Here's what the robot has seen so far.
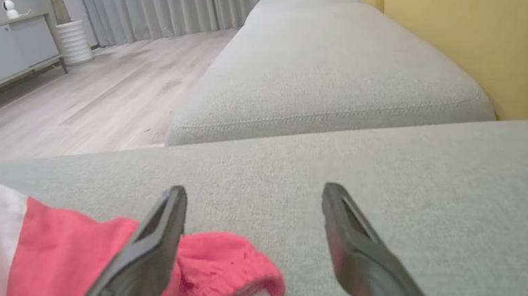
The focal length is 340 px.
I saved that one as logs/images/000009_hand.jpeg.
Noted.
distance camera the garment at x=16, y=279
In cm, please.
about 15.8 centimeters
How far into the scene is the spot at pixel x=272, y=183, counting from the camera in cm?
about 29.7 centimeters
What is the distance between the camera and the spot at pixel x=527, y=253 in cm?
about 20.3 centimeters
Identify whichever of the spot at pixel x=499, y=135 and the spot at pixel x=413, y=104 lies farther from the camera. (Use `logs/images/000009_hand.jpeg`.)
the spot at pixel x=413, y=104
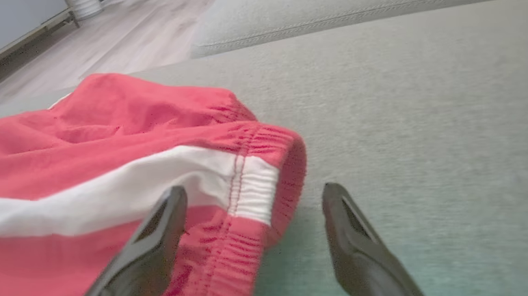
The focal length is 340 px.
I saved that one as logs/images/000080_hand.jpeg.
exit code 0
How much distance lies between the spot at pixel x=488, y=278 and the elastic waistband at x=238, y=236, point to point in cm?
about 8.9 centimeters
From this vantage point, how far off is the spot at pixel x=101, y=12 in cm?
about 307.2 centimeters
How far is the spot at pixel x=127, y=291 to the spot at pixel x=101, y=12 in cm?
about 357.2 centimeters
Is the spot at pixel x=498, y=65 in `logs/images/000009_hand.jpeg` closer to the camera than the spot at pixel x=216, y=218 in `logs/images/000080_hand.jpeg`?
no
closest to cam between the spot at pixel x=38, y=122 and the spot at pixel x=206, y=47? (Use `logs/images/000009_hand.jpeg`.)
the spot at pixel x=38, y=122
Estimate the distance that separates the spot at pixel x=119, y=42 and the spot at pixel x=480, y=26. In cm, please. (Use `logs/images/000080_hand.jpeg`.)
about 217.3 centimeters
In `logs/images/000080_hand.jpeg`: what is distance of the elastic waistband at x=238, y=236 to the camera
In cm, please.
about 10.7 centimeters
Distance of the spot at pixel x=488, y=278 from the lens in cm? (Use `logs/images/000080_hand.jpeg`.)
about 11.7 centimeters
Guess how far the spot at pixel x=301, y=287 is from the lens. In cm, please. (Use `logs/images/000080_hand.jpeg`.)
about 12.9 centimeters
